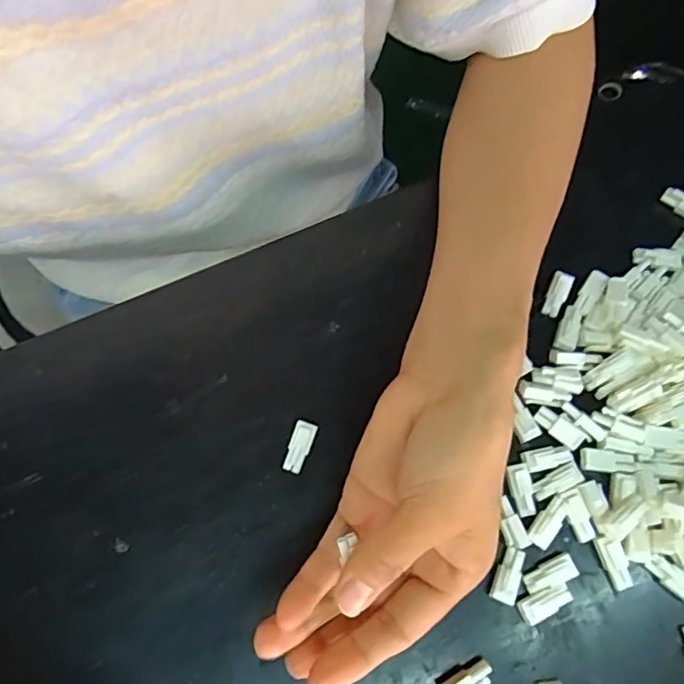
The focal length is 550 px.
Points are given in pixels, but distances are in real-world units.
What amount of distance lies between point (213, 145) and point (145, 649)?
25.1cm

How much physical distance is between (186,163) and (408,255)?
0.433 feet

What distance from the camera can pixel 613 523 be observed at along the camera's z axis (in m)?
0.258

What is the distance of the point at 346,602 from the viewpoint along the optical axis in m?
0.220

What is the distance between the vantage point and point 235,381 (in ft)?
0.960

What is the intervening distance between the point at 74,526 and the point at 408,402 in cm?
17.6

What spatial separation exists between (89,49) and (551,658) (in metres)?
0.332

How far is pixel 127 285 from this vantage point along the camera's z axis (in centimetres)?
42.8

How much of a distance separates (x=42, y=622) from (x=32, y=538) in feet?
0.126

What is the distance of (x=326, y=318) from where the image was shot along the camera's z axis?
0.308 metres

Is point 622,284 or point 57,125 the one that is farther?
point 622,284

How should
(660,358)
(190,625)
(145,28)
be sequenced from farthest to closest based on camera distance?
(660,358) → (190,625) → (145,28)

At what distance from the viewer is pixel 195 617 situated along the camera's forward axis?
0.840ft

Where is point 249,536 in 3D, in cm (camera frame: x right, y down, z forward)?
(-4.5, 9.5, 26.7)

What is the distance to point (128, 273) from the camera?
1.400 feet

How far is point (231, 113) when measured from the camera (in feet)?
0.914

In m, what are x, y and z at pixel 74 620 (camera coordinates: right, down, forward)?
(-0.124, 0.129, 0.255)

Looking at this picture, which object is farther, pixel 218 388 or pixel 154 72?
pixel 218 388

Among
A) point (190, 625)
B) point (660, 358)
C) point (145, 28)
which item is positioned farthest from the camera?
point (660, 358)

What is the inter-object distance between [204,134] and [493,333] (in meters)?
0.178

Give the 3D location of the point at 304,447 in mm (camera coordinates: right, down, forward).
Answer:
(-19, 53, 275)

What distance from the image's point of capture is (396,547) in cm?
21.2

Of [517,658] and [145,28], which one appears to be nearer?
[145,28]
